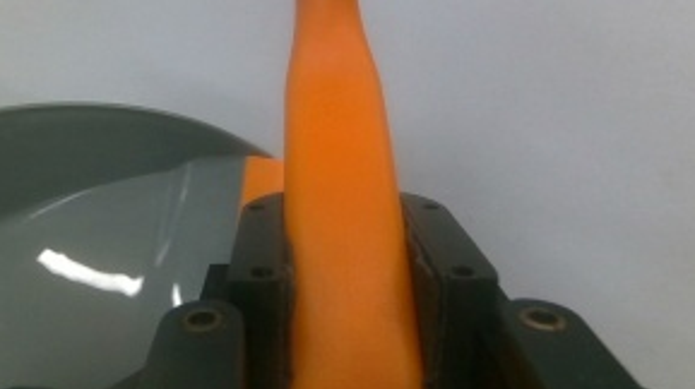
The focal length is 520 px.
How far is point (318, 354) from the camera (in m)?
0.08
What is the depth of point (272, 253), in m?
0.08
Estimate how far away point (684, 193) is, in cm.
17.5
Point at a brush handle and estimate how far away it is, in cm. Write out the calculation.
Position in the image: (337, 217)
Edge pixels: (284, 211), (399, 204)
Apparent size = sqrt((399 - 284)^2 + (211 - 204)^2) = 115 px
True size ≈ 2.1 cm
Depth = focal length * true size / apparent size = 520 * 2.1 / 115 = 9.5 cm
